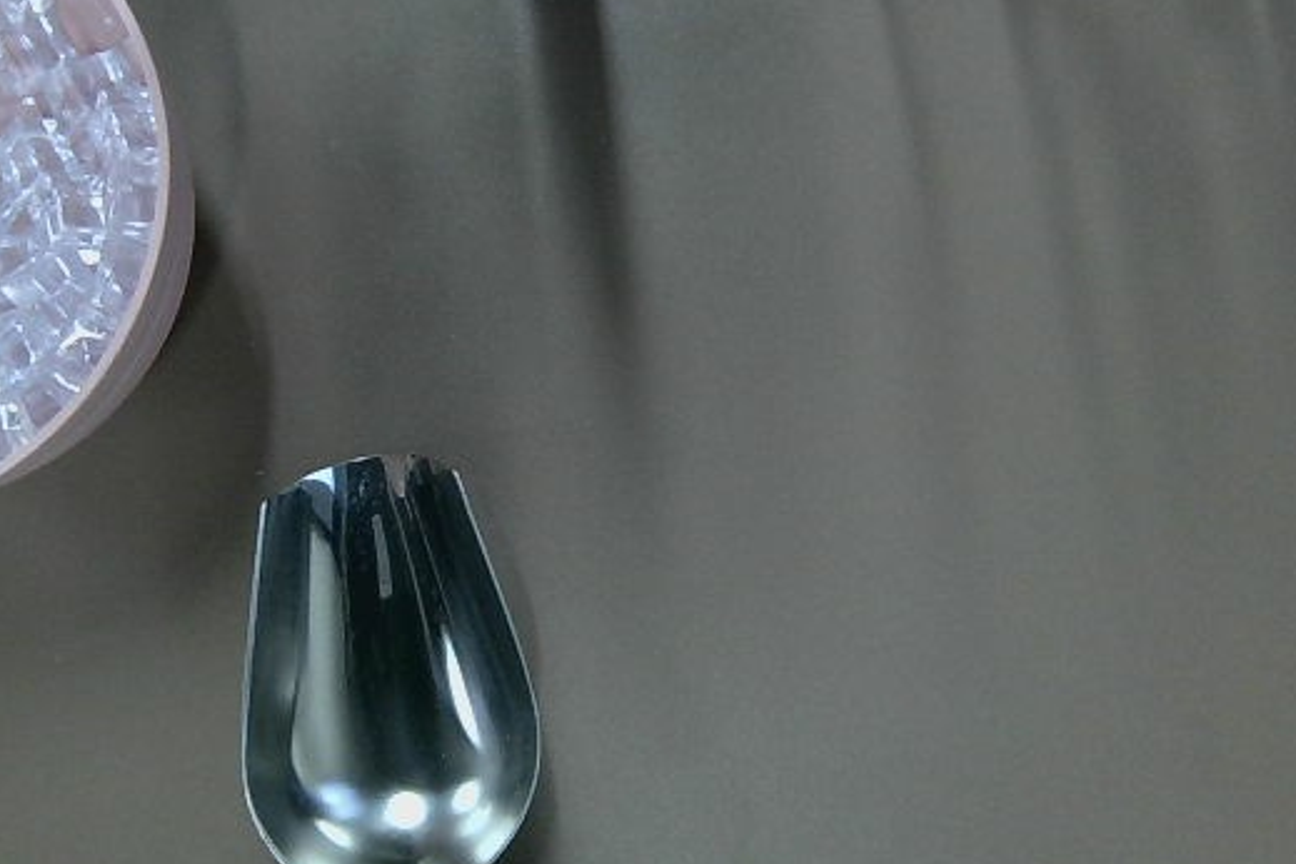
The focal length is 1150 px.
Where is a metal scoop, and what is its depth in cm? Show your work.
Position in the image: (390, 705)
Edges: (245, 755), (538, 755)
Size in pixels = 538 - 245 = 293 px
True size ≈ 9.5 cm
Depth = focal length * true size / size in pixels = 1150 * 9.5 / 293 = 37.3 cm
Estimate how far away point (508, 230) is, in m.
0.415
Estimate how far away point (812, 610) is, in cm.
39.6
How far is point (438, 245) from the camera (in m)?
0.418
